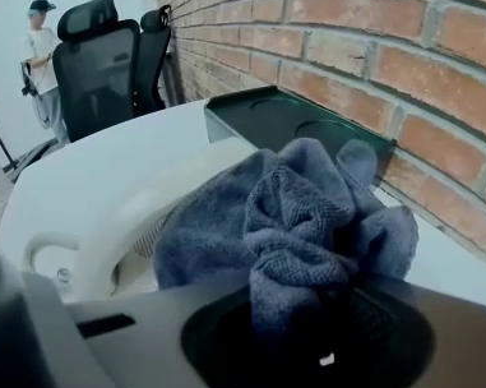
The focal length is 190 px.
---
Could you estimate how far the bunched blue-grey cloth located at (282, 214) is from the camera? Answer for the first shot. 9.2 cm
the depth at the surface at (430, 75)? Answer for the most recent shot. 10.5 cm
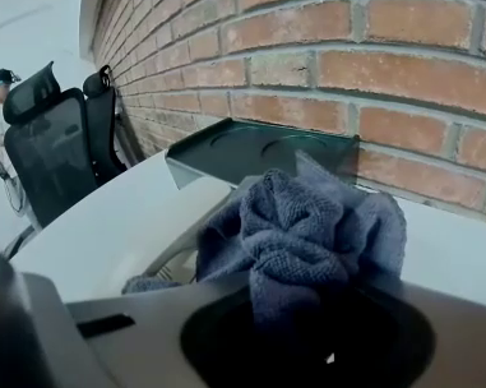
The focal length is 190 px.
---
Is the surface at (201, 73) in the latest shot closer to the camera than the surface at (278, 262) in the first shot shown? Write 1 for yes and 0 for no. 0
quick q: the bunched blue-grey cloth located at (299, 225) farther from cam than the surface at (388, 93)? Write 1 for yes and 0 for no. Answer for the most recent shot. 0
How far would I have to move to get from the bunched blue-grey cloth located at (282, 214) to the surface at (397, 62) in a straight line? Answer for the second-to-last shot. 20.8 cm
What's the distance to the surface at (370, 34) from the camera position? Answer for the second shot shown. 12.5 cm
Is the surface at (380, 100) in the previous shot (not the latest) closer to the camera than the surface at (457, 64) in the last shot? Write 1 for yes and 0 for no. 0
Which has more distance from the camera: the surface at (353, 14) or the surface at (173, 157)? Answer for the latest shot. the surface at (173, 157)
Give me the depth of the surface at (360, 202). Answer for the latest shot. 8.3 cm
